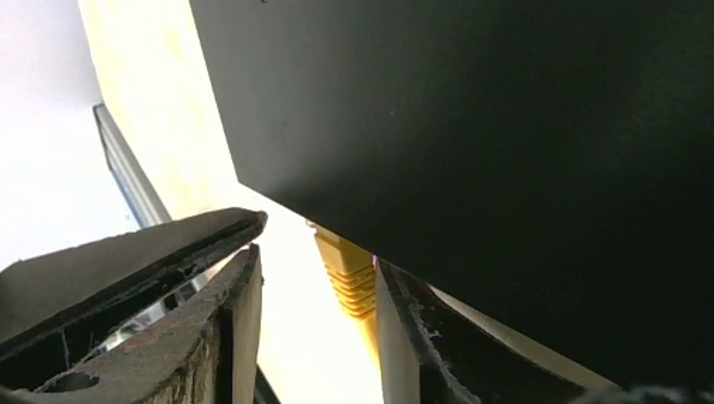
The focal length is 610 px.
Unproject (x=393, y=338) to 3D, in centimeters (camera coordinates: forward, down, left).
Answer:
(11.3, 2.5, -0.6)

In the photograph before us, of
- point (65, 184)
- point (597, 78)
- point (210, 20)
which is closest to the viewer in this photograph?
point (597, 78)

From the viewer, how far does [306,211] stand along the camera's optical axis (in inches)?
4.90

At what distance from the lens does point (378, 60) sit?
0.083m

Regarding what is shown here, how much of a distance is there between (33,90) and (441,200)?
0.586 meters

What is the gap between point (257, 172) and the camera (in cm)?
14.1

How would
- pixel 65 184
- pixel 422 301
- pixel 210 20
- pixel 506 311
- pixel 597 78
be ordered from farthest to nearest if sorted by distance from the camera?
1. pixel 65 184
2. pixel 210 20
3. pixel 422 301
4. pixel 506 311
5. pixel 597 78

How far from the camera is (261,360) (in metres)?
0.331

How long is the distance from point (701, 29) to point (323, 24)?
0.190ft

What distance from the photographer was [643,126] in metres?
0.053

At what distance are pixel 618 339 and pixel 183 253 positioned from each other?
0.329 feet

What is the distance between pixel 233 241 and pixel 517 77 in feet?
0.321

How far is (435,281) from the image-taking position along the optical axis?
95 mm

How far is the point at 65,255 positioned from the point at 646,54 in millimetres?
150

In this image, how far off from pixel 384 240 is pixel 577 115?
4.9cm

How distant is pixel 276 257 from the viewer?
24.4 centimetres

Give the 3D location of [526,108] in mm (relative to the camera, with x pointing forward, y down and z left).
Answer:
(64, -10, -18)

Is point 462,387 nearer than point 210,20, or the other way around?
point 462,387

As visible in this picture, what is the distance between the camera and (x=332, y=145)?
10.5cm

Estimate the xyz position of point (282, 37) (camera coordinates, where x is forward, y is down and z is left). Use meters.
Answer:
(0.106, -0.029, 0.013)

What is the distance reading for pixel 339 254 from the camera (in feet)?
0.434

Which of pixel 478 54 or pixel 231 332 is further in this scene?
pixel 231 332

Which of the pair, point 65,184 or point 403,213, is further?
point 65,184
